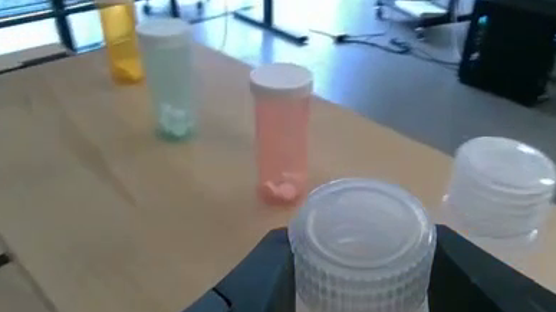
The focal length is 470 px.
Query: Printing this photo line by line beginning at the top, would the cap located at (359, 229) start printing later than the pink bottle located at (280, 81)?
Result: Yes
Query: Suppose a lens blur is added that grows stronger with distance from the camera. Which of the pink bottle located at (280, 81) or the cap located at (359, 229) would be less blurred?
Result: The cap
